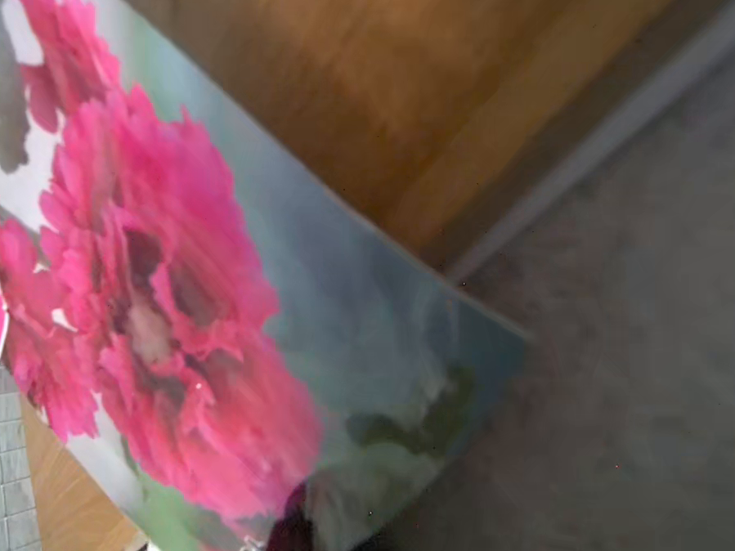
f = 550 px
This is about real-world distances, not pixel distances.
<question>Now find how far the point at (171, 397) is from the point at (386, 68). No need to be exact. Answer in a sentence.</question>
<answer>It comes to 7 cm.</answer>
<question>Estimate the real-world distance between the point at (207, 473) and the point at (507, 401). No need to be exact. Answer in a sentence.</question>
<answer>It comes to 6 cm.</answer>
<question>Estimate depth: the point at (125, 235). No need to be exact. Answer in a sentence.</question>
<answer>I'd estimate 10 cm.</answer>
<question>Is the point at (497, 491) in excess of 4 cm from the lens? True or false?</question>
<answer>true</answer>
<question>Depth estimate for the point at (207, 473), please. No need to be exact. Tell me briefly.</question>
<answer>Depth: 10 cm.</answer>
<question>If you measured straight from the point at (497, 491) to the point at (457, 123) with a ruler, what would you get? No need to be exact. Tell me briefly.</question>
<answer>4 cm</answer>
